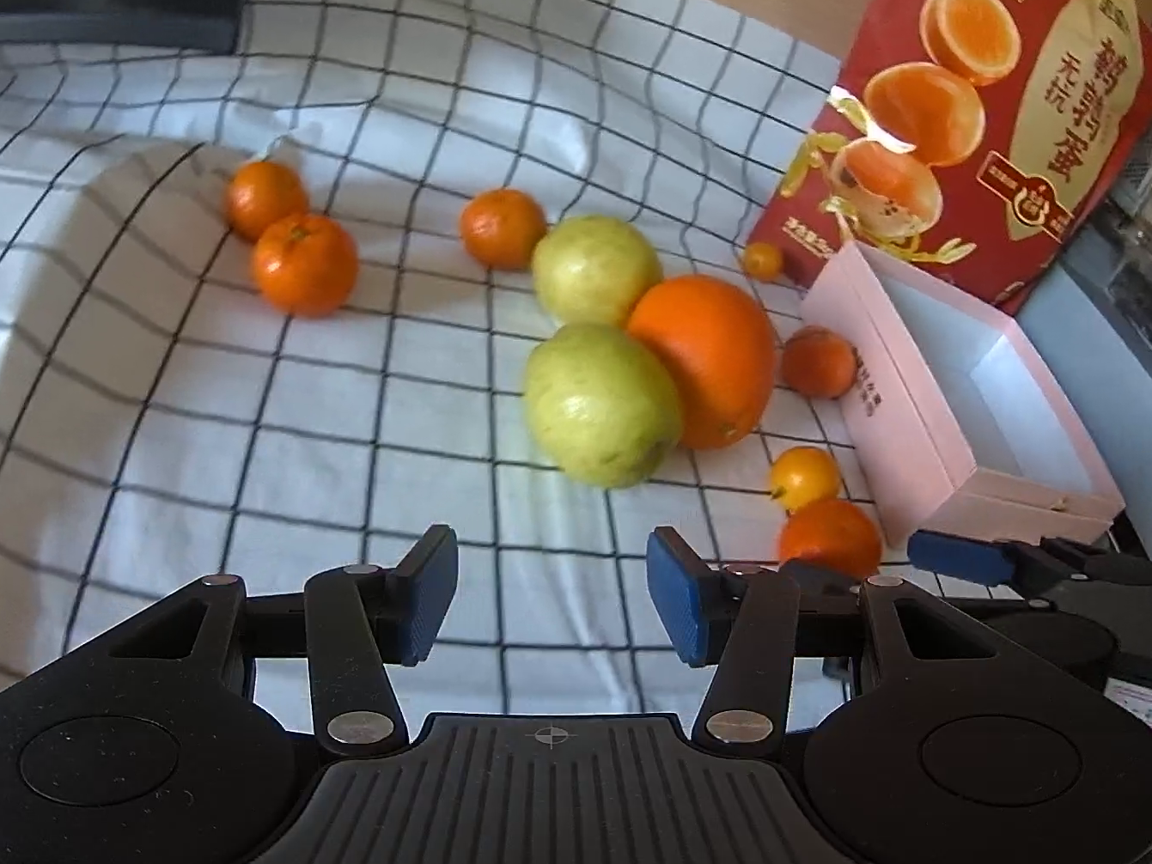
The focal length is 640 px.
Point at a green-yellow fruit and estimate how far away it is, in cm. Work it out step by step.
Location: (601, 405)
Edges: (540, 344), (660, 464)
Span in pixels = √((660 - 540)² + (464 - 344)²) = 170 px
Real span ≈ 6.4 cm
Depth = focal length × real span / span in pixels = 640 × 6.4 / 170 = 24.1 cm
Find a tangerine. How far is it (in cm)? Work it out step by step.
Location: (711, 336)
Edges: (674, 277), (750, 432)
Span in pixels = √((750 - 674)² + (432 - 277)²) = 173 px
Real span ≈ 7.6 cm
Depth = focal length × real span / span in pixels = 640 × 7.6 / 173 = 28.1 cm
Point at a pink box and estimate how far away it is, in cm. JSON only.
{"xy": [1017, 453], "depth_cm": 40.1}
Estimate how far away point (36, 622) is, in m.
0.144
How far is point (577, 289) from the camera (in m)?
0.298
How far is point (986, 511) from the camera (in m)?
0.274
